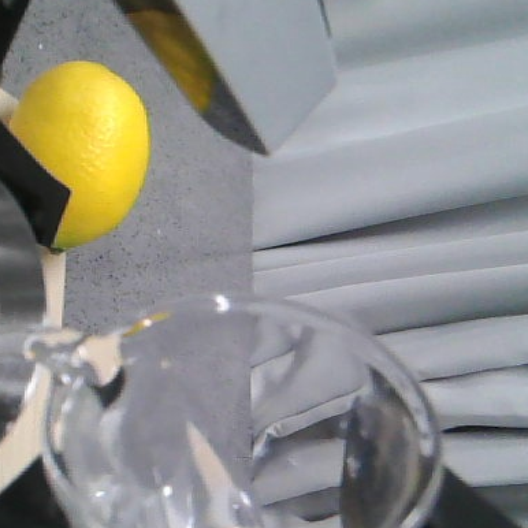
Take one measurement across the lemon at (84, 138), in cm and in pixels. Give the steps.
True span ≈ 7.3 cm
Edge pixels: (57, 65), (116, 224)
Apparent span = √((116 − 57)² + (224 − 65)²) = 170 px
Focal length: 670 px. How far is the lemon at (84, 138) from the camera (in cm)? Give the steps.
Depth = focal length × true span ÷ apparent span = 670 × 7.3 ÷ 170 = 28.8 cm
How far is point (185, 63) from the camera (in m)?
0.11
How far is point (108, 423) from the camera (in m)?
0.10
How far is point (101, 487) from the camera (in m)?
0.10
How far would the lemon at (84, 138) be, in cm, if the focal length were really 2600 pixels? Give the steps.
Depth = focal length × true span ÷ apparent span = 2600 × 7.3 ÷ 170 = 111.6 cm
